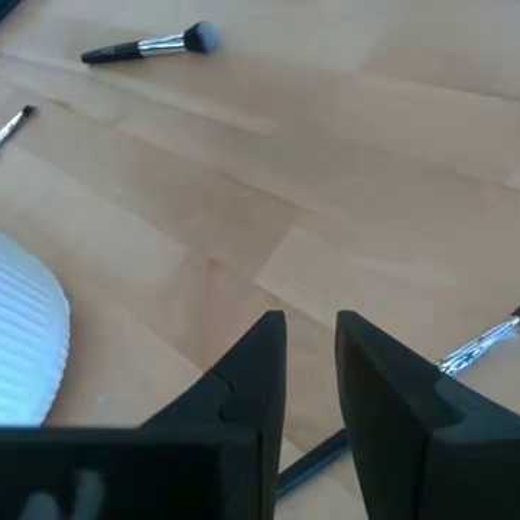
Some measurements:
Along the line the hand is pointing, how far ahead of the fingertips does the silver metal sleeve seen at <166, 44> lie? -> About 319 mm, forward only.
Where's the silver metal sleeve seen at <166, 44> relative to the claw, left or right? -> Looks like left.
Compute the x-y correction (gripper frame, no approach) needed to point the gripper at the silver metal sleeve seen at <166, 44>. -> It's 91 mm left and 87 mm up in the gripper's frame.
